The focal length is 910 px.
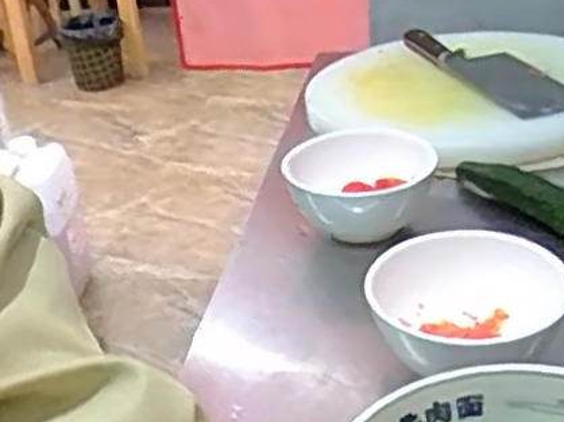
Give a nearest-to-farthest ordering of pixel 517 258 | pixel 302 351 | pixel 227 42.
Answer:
1. pixel 517 258
2. pixel 302 351
3. pixel 227 42

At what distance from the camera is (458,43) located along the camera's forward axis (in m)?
1.214

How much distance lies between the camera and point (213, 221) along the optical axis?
2.880 m

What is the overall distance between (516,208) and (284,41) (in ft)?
2.355

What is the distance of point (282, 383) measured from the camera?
947 mm

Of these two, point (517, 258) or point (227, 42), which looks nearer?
point (517, 258)

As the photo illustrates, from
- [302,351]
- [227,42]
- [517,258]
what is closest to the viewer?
[517,258]

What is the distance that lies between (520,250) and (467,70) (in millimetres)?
542

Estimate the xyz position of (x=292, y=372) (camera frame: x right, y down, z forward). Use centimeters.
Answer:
(1.0, 16.3, 93.5)

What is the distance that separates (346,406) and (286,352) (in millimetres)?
81

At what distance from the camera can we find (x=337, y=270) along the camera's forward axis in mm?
851

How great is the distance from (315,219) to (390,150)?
9.9 cm

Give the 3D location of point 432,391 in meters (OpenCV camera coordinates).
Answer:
(0.083, 0.099, 0.510)

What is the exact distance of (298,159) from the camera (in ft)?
2.688

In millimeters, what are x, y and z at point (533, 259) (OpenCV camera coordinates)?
(179, 34, 654)

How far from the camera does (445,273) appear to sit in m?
0.682

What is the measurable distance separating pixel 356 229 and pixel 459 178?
15.1cm

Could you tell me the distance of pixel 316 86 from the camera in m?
1.126

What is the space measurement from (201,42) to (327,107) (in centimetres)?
67.1

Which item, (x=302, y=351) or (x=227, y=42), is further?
(x=227, y=42)

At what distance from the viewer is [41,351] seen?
0.329m

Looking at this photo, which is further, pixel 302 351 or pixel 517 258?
pixel 302 351

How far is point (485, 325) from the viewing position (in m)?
0.680
